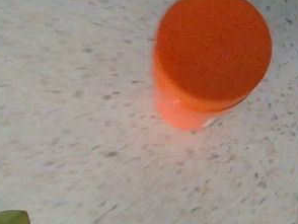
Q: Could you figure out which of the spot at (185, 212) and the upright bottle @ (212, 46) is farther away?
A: the spot at (185, 212)
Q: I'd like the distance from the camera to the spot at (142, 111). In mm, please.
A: 271 millimeters
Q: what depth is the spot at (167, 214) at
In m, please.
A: 0.261 meters
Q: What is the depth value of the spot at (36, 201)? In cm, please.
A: 26.4 centimeters
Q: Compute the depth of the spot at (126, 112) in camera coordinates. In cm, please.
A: 27.1 centimeters
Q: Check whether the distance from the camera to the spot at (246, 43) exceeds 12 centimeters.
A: yep
